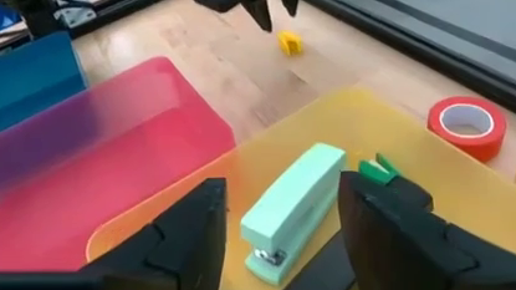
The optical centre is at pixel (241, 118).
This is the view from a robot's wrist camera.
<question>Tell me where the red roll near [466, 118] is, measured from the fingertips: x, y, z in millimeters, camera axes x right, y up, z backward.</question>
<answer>[189, 19, -247]</answer>
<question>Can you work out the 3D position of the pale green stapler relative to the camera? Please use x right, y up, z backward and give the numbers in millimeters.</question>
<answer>[26, -70, -273]</answer>
